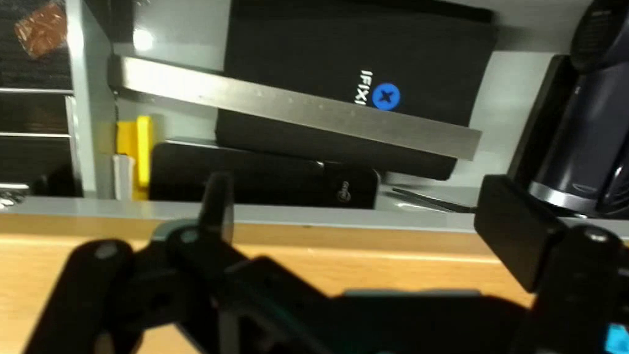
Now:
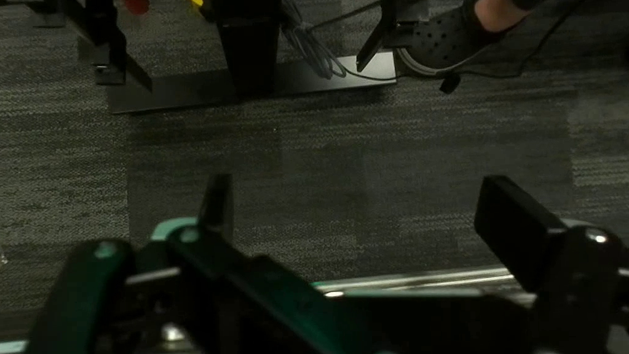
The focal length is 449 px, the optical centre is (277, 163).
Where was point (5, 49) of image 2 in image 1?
out of view
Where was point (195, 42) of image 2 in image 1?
out of view
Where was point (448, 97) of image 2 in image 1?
out of view
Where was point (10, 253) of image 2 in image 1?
hidden
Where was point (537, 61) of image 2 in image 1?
out of view
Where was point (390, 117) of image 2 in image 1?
out of view
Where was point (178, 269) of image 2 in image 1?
on the gripper
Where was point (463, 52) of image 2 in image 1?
out of view
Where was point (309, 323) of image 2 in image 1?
on the gripper
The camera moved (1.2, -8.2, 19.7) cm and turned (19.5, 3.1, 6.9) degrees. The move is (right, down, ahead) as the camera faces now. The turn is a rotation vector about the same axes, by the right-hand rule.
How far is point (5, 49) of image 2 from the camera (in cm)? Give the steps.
Match in image 1: out of view, so can't triangulate
Depth ≈ 106.3 cm
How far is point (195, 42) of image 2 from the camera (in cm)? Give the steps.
Match in image 1: out of view, so can't triangulate
Depth ≈ 107.1 cm
